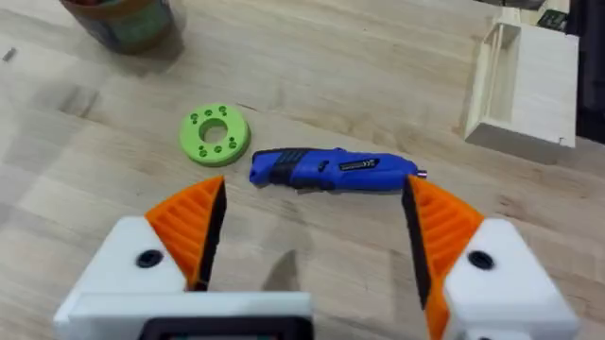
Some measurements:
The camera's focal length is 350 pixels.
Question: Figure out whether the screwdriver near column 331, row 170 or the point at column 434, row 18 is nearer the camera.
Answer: screwdriver near column 331, row 170

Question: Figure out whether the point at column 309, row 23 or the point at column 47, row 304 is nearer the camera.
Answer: point at column 47, row 304

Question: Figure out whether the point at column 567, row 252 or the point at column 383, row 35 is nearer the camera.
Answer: point at column 567, row 252

